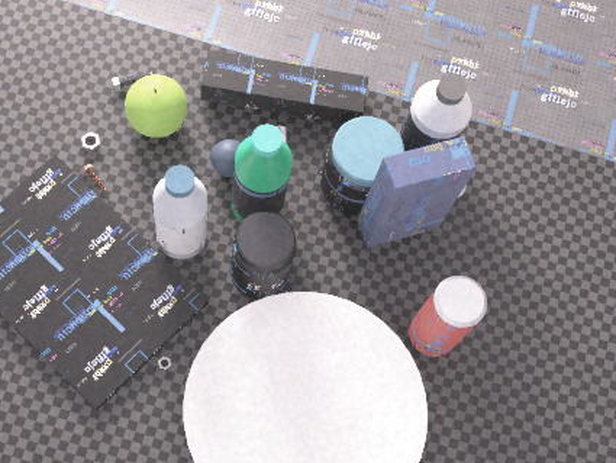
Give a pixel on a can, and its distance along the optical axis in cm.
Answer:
(448, 315), 102.6 cm

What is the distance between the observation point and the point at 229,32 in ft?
7.076

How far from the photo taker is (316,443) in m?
1.100

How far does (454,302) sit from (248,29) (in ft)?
4.136

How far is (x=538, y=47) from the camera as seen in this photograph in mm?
2218

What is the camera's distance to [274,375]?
44.09 inches

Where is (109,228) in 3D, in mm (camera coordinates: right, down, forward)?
(-220, -3, 1147)

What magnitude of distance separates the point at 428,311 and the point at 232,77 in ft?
1.178

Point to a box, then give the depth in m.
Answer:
(415, 190), 1.045 m

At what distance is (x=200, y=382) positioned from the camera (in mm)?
1095

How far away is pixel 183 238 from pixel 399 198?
0.755 ft

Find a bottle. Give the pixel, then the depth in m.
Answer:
[436,113], 1.118 m

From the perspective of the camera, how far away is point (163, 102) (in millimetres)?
1151

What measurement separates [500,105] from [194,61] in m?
1.061

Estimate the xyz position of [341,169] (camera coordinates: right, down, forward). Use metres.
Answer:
(0.035, -0.066, 1.110)

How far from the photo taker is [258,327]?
3.696ft

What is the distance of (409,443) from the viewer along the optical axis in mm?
1097
